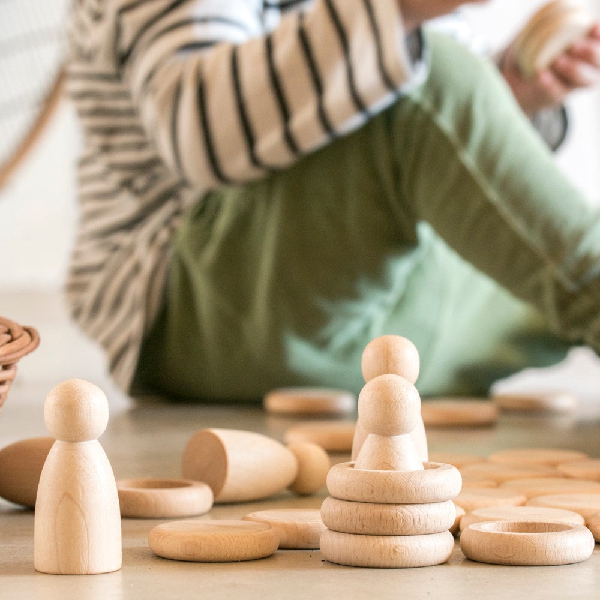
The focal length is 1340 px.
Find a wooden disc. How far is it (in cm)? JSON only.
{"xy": [526, 542], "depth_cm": 50.6}
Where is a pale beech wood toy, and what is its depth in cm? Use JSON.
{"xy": [77, 487], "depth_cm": 48.9}
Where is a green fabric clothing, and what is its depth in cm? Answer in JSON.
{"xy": [387, 253], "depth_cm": 91.6}
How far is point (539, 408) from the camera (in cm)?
103.6
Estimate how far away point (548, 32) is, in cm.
100.9
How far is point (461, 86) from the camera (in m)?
0.859
